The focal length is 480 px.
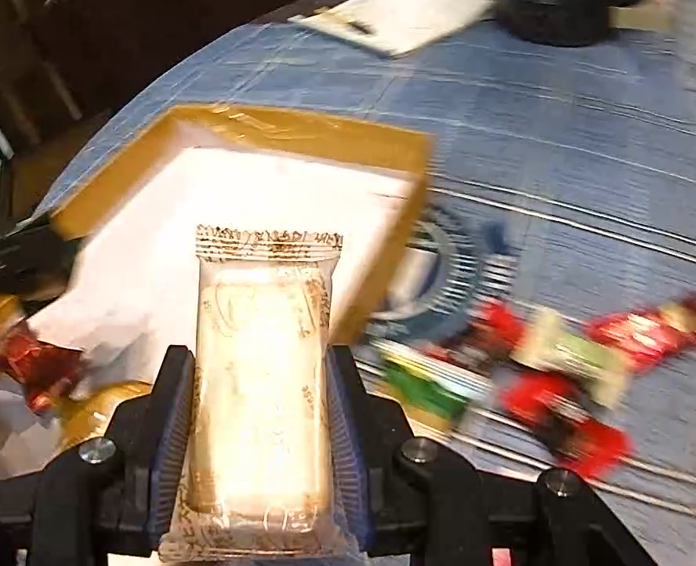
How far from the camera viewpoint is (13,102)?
105.6cm

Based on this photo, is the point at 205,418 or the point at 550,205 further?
the point at 550,205

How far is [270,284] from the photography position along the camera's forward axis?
0.139 meters

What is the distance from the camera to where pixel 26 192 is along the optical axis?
0.974 metres

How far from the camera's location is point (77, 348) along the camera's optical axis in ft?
0.886

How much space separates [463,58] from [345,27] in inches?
6.29

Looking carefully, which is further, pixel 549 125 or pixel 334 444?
pixel 549 125

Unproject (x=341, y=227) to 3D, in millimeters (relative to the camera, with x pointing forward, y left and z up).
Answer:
(310, 4, 35)

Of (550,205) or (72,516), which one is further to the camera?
(550,205)

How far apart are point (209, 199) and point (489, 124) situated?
0.231 m

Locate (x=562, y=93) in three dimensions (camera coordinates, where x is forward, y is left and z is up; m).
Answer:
(0.382, -0.201, 0.161)

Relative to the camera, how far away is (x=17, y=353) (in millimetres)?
235

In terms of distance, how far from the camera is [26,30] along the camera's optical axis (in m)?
0.936

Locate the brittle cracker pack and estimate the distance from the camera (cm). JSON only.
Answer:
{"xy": [264, 394], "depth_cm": 12.0}

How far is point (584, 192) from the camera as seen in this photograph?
0.304m

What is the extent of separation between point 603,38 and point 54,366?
0.597 m

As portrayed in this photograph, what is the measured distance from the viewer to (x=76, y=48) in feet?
3.458

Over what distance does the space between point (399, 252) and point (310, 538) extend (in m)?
0.196
